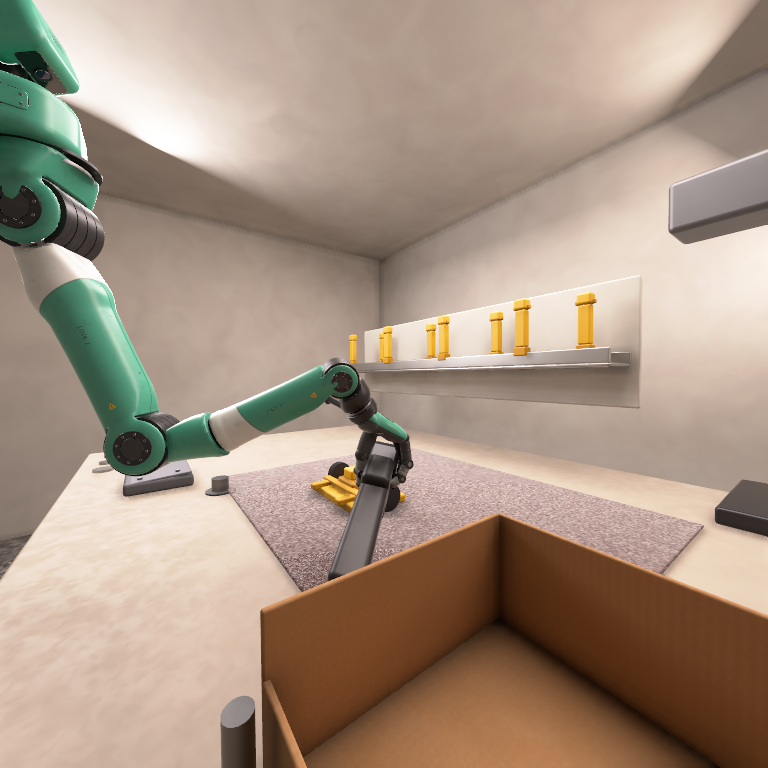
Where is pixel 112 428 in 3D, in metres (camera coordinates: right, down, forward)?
(-0.458, 0.075, 0.560)

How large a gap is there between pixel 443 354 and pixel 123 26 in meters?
2.006

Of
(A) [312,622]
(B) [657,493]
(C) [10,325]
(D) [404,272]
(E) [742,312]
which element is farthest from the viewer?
(D) [404,272]

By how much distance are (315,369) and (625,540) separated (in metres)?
0.868

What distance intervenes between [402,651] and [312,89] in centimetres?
226.3

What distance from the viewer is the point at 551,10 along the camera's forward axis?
1326 mm

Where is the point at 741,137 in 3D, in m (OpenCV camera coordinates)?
(1.784, -1.230, 1.654)

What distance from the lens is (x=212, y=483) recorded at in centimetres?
120.5

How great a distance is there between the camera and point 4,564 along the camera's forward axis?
2040mm

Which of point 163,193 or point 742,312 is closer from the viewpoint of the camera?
point 742,312

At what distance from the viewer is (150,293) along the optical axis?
2.823m

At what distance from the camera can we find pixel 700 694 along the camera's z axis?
0.360 m

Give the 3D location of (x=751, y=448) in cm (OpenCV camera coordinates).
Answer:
(182.8, 32.1, 164.9)

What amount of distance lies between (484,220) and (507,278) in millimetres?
603

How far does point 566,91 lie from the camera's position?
1.707m

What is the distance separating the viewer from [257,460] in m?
1.678

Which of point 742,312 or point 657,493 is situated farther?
point 742,312

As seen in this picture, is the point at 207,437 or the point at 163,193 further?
the point at 163,193

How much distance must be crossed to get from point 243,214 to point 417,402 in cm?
247.2

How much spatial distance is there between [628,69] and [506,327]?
1.311 m

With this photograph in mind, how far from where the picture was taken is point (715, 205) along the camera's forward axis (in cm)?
108.0

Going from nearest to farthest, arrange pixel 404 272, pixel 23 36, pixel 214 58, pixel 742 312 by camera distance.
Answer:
pixel 23 36, pixel 214 58, pixel 742 312, pixel 404 272

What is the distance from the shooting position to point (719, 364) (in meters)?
1.734
